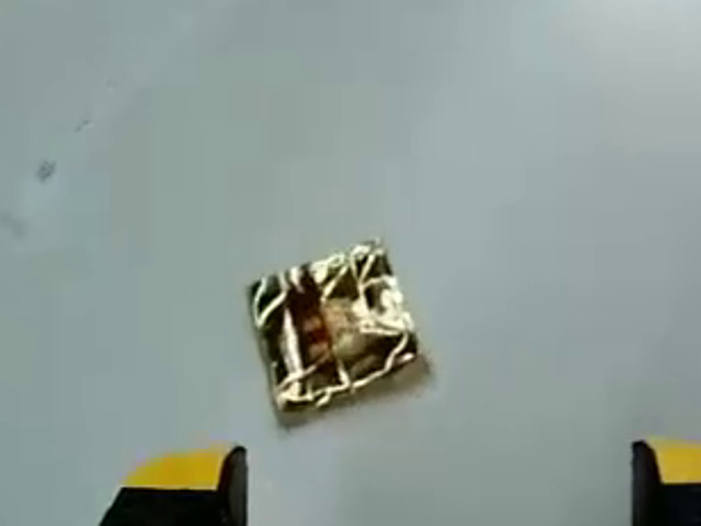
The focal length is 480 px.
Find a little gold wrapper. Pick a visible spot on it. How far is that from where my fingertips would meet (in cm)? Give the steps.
Where the fingertips would meet: at (409, 428), depth ~ 12.4 cm
Little gold wrapper: at (331, 319), depth ~ 18.8 cm
Forward = object depth - fingertip depth = 18.8 - 12.4 = 6.4 cm
Right of the fingertips ~ -3.2 cm
Down from the fingertips ~ -2.0 cm
Straight-line distance = sqrt(forward**2 + right**2 + down**2) = sqrt(6.4**2 + (-3.2)**2 + (-2.0)**2) = 7.4 cm
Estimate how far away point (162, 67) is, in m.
0.275
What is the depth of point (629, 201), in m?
0.203
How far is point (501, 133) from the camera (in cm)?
22.4
